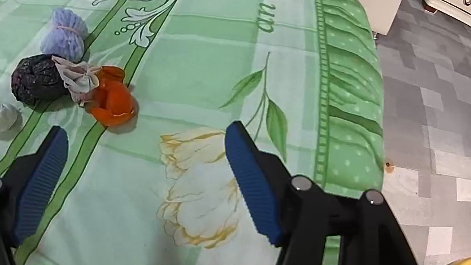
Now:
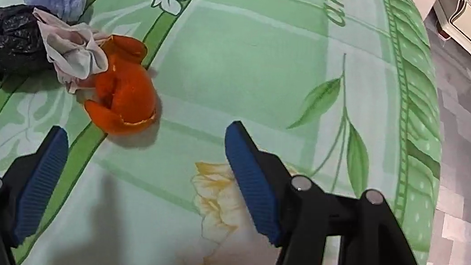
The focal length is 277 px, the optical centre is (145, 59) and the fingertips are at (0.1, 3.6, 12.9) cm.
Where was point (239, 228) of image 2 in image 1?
[189, 169]
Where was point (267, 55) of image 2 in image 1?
[208, 63]
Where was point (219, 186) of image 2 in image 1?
[174, 146]
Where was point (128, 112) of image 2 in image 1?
[115, 109]
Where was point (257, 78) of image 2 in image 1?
[200, 80]
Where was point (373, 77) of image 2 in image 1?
[293, 64]
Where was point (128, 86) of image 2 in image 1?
[114, 93]
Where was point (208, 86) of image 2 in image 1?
[167, 89]
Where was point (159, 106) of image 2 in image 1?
[137, 106]
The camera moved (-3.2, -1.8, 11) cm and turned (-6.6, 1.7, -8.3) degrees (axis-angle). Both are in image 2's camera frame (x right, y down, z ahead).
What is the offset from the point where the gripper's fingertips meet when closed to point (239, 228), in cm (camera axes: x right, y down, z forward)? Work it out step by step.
Same point in image 1: (189, 169)
Lens distortion: too large to triangulate
Estimated depth ≈ 12.2 cm
Right of the camera ≈ 5.1 cm
Down from the camera ≈ 9.1 cm
Offset = (right, down, depth) − fingertips = (5.1, 9.1, 12.2) − (0.1, 3.6, 12.9) = (5.0, 5.5, -0.7) cm
Is that point where the fingertips would close? no
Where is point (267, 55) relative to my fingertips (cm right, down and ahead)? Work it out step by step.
Same point in image 1: (208, 63)
Lens distortion: too large to triangulate
Estimated depth ≈ 19.8 cm
Right of the camera ≈ 9.4 cm
Down from the camera ≈ -0.3 cm
Offset = (right, down, depth) − fingertips = (9.4, -0.3, 19.8) − (0.1, 3.6, 12.9) = (9.3, -3.9, 6.9) cm
Is that point where the fingertips would close? no
